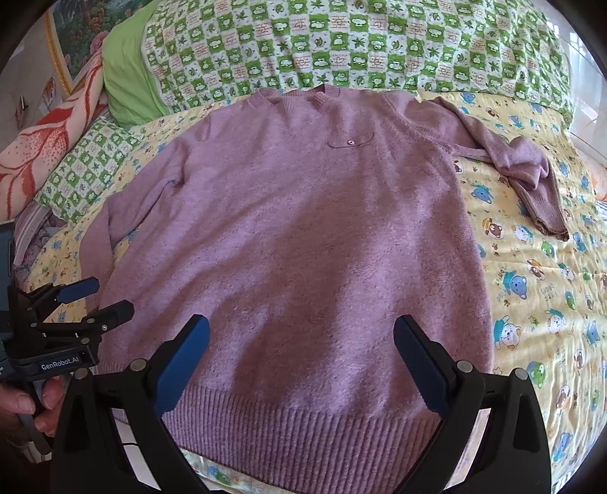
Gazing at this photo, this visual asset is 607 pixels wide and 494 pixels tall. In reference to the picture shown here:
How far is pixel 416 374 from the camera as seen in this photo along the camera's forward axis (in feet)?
0.252

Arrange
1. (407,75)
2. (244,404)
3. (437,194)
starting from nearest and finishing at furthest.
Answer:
1. (244,404)
2. (437,194)
3. (407,75)

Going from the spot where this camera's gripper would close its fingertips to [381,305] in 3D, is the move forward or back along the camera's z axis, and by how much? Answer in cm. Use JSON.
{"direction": "forward", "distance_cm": 2.9}

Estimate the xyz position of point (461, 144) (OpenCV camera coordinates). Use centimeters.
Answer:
(21.9, -14.7, 23.9)

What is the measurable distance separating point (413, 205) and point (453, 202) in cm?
4.6

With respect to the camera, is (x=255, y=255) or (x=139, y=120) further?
(x=139, y=120)

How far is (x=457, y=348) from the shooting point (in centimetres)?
12.5

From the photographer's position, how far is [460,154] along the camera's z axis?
23.9 centimetres

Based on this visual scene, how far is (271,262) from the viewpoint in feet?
0.640

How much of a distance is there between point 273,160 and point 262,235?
12.0 centimetres

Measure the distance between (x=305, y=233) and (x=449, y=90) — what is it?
46.5cm

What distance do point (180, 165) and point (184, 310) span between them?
25.5cm

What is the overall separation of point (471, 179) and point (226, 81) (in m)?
0.508

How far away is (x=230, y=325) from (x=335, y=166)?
0.217m

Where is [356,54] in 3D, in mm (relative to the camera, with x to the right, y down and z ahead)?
(108, -386, 326)

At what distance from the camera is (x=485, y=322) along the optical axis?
0.126 m

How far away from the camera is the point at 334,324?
0.514ft

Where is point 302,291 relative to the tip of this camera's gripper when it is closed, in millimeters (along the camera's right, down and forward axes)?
(0, -6, 48)

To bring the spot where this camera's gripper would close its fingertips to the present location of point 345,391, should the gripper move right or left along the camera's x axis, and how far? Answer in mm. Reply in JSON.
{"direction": "right", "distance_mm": 26}

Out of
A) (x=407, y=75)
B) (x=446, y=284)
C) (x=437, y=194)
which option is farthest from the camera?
(x=407, y=75)

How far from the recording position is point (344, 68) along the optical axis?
14.09 inches

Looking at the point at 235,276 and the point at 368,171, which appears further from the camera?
the point at 368,171

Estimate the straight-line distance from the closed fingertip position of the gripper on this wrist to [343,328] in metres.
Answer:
0.041

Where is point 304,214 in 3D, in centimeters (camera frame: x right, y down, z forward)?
(0.3, -3.6, 22.8)

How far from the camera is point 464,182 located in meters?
0.228

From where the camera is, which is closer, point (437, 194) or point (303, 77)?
point (437, 194)

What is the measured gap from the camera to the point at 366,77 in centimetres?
36.5
